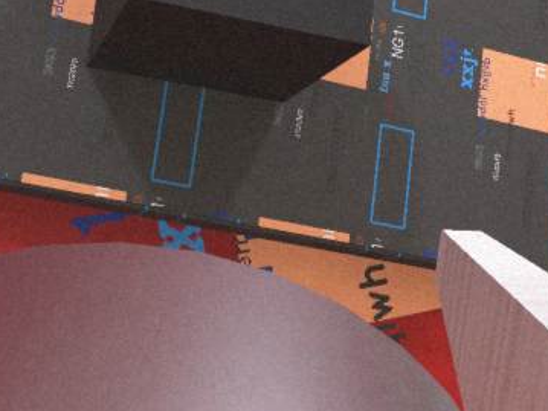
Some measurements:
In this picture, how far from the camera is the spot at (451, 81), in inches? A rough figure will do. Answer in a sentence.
In camera coordinates, the spot at (451, 81) has a depth of 10 inches.
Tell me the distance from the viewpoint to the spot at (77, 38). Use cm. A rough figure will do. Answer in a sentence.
The spot at (77, 38) lies at roughly 22 centimeters from the camera.
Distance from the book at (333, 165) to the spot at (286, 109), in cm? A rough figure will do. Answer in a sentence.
The segment joining the spot at (286, 109) and the book at (333, 165) has a length of 2 centimeters.
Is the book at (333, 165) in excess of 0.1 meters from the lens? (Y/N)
Y
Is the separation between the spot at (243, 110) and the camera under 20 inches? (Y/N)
Y
